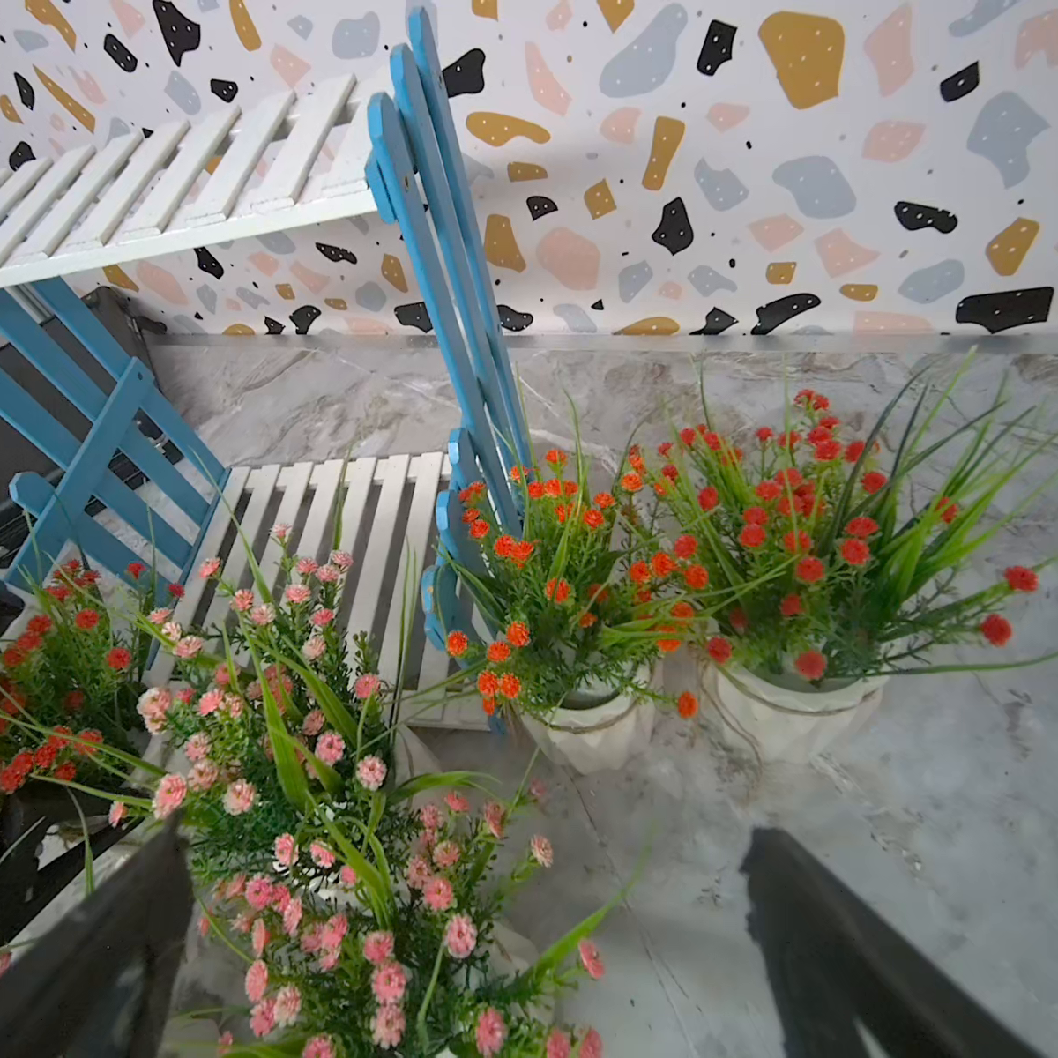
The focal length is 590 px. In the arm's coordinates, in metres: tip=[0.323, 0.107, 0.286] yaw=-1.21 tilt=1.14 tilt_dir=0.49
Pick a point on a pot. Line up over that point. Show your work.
Pot: at (592, 736)
Where the gripper would land: (574, 943)
Error right in the picture ≈ 0.007 m
Error up in the picture ≈ 0.090 m
Picture right, in the arm's axes = (cos(yaw), sin(yaw)) = (cos(-1.21), sin(-1.21)) = (0.353, -0.936)
Picture up, in the arm's axes = (-sin(yaw), cos(yaw)) = (0.936, 0.353)
Move = error right × picture right + error up × picture up = 0.007 × (0.353, -0.936) + 0.090 × (0.936, 0.353) = (0.087, 0.025) m
Goal = tip + move = (0.323, 0.107) + (0.087, 0.025) = (0.410, 0.132) m
Distance to move = √(0.087² + 0.025²) = 0.091 m
Lined up already (within 0.02 m)? 0.091 ≥ 0.02, so no
